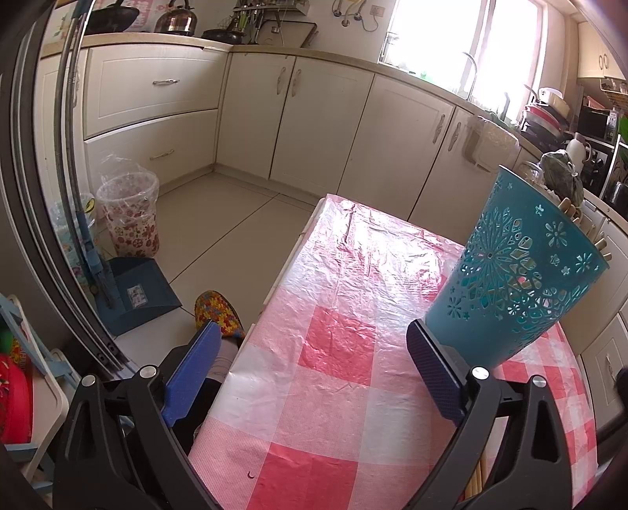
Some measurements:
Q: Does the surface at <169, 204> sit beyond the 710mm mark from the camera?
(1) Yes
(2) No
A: (1) Yes
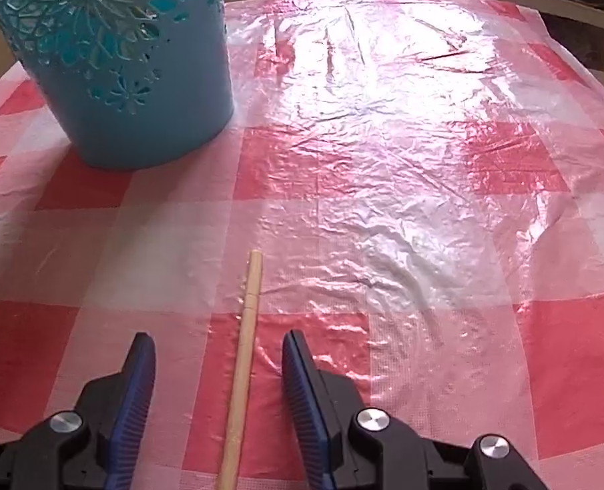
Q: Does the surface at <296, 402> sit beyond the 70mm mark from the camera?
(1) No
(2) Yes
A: (2) Yes
